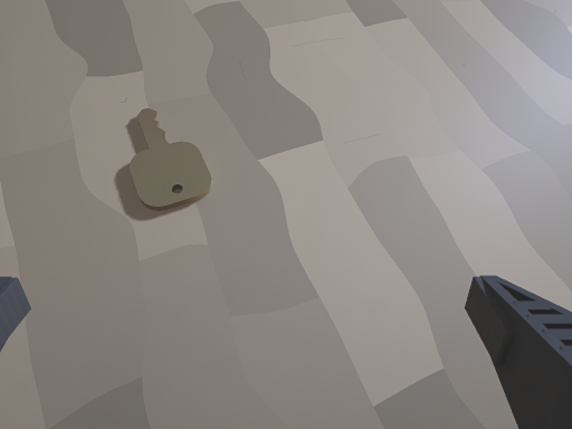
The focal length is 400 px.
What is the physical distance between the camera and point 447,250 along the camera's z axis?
0.149 metres

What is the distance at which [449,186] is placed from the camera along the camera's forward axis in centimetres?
16.5

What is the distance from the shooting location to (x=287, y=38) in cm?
20.2

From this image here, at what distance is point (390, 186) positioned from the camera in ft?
0.530

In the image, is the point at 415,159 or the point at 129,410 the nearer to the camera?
the point at 129,410

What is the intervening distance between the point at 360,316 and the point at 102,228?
0.092 m

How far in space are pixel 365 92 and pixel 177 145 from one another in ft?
0.299

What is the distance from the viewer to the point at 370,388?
0.398ft

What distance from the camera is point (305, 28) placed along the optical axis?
208mm

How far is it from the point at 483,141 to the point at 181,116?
133 mm

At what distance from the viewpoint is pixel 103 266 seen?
13.1 cm

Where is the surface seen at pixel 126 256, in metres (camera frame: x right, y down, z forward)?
(-0.053, 0.014, 0.134)

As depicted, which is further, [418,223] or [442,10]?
[442,10]

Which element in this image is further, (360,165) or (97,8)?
(97,8)

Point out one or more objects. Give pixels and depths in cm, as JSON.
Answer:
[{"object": "key", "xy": [168, 169], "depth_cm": 15.0}]

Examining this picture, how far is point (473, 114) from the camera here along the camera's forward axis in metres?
0.189

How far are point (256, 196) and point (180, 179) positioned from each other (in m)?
0.029

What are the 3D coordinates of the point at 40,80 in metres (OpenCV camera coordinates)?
(-0.103, -0.056, 0.170)
